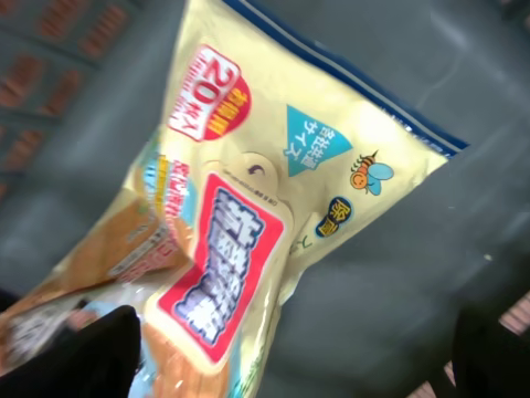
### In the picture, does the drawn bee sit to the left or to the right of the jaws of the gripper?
right

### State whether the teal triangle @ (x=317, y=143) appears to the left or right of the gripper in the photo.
right

